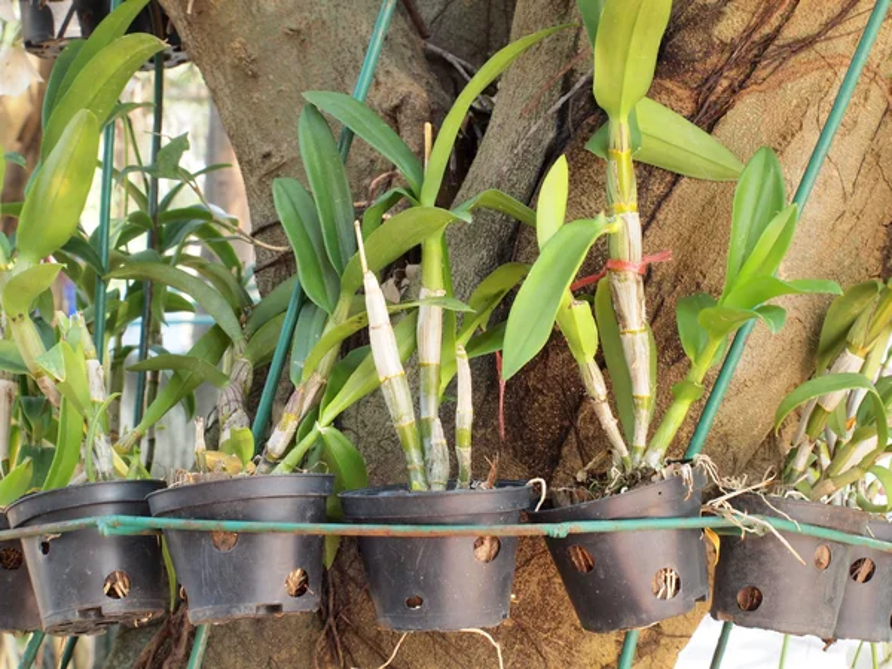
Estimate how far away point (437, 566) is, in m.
0.77
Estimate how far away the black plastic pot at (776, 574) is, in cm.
83.8
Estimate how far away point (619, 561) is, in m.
0.78
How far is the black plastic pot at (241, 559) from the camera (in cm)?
77.2
